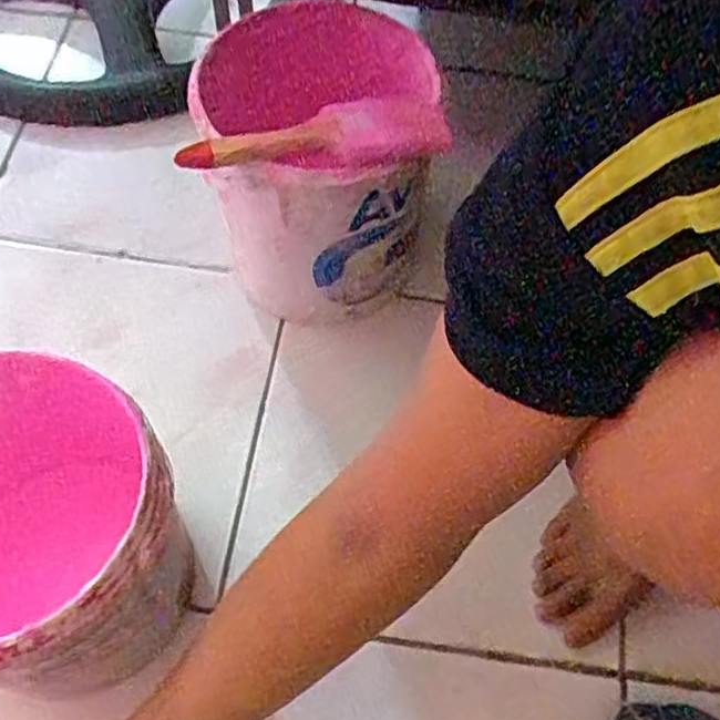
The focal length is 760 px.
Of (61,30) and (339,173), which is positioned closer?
(339,173)

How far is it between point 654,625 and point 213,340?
43.7 cm

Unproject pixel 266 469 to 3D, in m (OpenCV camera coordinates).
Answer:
(-0.076, 0.088, 0.613)

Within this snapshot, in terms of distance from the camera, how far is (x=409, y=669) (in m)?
0.54

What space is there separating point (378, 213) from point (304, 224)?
0.06m

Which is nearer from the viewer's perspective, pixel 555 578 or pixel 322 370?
pixel 555 578

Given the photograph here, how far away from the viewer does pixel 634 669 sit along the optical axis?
549 mm

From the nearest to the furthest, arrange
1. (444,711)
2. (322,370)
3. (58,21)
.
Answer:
(444,711)
(322,370)
(58,21)

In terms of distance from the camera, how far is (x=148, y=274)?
0.73m

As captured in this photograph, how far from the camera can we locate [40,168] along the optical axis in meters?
0.76

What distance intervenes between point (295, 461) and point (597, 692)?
0.29m

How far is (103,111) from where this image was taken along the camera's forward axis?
0.91 metres

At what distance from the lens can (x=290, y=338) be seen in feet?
2.15

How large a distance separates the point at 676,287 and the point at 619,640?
41.2 cm

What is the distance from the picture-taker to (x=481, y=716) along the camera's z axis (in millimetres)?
532

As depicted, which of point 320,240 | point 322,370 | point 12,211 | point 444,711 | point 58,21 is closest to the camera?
point 444,711

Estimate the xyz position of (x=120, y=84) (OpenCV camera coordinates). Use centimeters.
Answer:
(-26.4, -30.2, 85.2)

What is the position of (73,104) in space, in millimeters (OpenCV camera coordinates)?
(-317, -282, 854)

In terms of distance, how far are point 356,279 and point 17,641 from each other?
0.37m

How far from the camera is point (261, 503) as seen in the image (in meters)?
0.61

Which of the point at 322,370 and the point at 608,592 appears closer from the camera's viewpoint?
the point at 608,592

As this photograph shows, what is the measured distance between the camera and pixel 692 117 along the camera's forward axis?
190 mm

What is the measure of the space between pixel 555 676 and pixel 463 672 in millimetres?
68
